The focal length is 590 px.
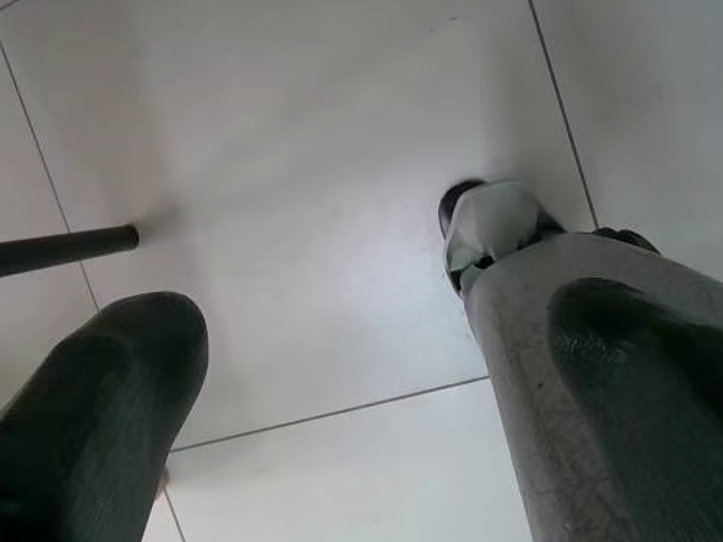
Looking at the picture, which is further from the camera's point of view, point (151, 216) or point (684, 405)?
point (151, 216)

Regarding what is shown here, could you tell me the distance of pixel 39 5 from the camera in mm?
625

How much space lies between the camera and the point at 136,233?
64.2cm

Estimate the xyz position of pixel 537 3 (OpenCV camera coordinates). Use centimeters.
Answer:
(15.9, -24.4, 53.6)

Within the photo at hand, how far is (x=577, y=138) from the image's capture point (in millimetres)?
549

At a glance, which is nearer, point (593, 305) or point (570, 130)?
point (593, 305)

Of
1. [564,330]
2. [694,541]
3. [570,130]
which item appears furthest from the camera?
[570,130]

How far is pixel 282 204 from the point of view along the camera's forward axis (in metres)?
0.61

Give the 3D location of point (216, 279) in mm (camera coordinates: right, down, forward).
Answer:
(-161, 10, 637)

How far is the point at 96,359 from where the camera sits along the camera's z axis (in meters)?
0.07

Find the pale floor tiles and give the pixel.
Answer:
(295,94)

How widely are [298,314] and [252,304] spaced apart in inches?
2.09

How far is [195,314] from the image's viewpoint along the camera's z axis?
101 millimetres

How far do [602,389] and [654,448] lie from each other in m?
0.01

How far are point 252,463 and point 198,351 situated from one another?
2.076 feet

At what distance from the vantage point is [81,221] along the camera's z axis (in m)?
0.66

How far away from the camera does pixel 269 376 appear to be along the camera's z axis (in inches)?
25.53

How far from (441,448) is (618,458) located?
56.6 centimetres
